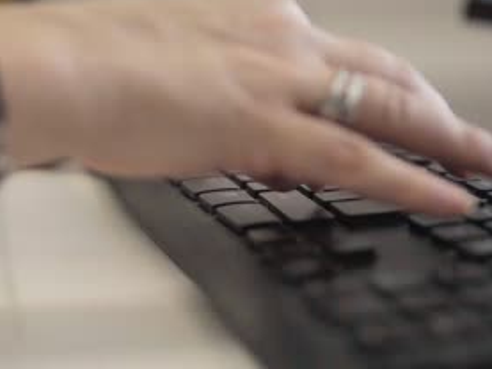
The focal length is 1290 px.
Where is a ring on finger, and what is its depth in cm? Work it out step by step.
Location: (343, 96)
Endpoints: (334, 121), (354, 73)
Size in pixels = √((354 - 334)² + (121 - 73)²) = 52 px
Physical size ≈ 1.8 cm
Depth = focal length · physical size / size in pixels = 1290 · 1.8 / 52 = 44.7 cm
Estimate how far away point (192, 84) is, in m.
0.431
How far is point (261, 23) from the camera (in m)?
0.466
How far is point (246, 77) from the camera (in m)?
0.442
